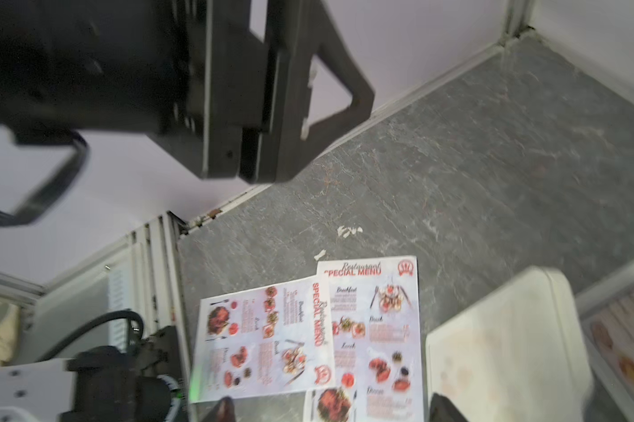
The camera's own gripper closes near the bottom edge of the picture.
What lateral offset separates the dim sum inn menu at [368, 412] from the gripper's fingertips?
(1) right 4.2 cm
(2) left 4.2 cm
1
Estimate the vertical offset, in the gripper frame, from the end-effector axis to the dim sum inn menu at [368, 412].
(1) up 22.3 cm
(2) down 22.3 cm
2
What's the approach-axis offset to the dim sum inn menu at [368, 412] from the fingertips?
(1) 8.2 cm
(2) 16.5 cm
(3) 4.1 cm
2
